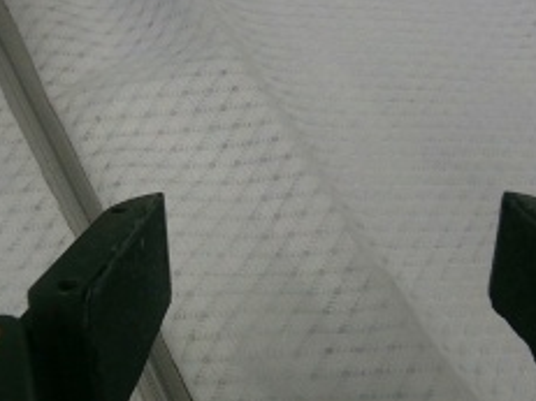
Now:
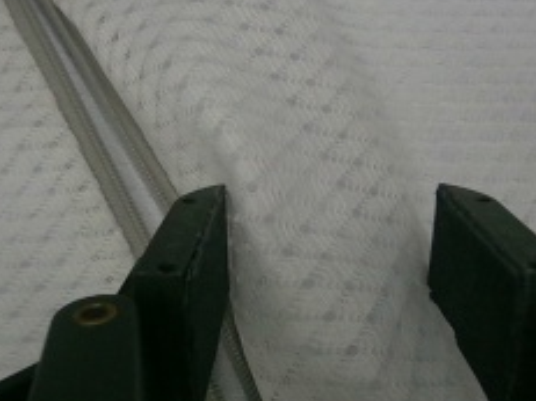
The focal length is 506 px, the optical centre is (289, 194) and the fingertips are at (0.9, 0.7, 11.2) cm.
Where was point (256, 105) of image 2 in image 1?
[211, 177]
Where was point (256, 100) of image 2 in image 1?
[211, 172]
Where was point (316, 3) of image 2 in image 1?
[267, 89]
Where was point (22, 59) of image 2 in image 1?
[13, 134]
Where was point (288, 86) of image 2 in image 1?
[245, 156]
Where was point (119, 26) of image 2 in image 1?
[105, 108]
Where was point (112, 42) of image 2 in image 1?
[99, 121]
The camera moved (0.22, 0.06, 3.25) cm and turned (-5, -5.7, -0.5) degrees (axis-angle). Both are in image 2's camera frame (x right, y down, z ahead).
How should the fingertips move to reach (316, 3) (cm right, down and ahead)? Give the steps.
Same point in image 1: (267, 89)
Lens distortion: small
Corrected for the turn = (267, 89) rotated by (5, 5.7, 0.5) degrees = (319, 42)
Disparity in y = 42 - 3 = 39 px
Pixels from centre = 42 - 194 = -152 px
Depth = (focal length * move down - pixels from centre * move ahead) / disparity = (506 * 0.06 - (-152) * 3.25) / 39 = (30.36 - (-494)) / 39 = 524.36 / 39 = 13.4 cm
Right of the camera = (x - centre x) * depth / focal length = (316 - 289) * 13.4 / 506 = 0.7 cm
Down from the camera = (y - centre y) * depth / focal length = (3 - 194) * 13.4 / 506 = -5.1 cm
From the fingertips = (right, down, depth) - fingertips = (0.7, -5.1, 13.4) - (0.9, 0.7, 11.2) = (-0.2, -5.8, 2.2) cm
If I closed now, would that point be between the fingertips? no
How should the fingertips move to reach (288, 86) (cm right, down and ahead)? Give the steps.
Same point in image 1: (245, 156)
Lens distortion: small
Corrected for the turn = (245, 156) rotated by (5, 5.7, 0.5) degrees = (296, 111)
Disparity in y = 111 - 86 = 25 px
Pixels from centre = 111 - 194 = -83 px
Depth = (focal length * move down - pixels from centre * move ahead) / disparity = (506 * 0.06 - (-83) * 3.25) / 25 = (30.36 - (-269.75)) / 25 = 300.11 / 25 = 12.0 cm
Right of the camera = (x - centre x) * depth / focal length = (288 - 289) * 12.0 / 506 = 0.0 cm
Down from the camera = (y - centre y) * depth / focal length = (86 - 194) * 12.0 / 506 = -2.6 cm
From the fingertips = (right, down, depth) - fingertips = (0.0, -2.6, 12.0) - (0.9, 0.7, 11.2) = (-0.9, -3.3, 0.8) cm
If I closed now, would that point be between the fingertips? no
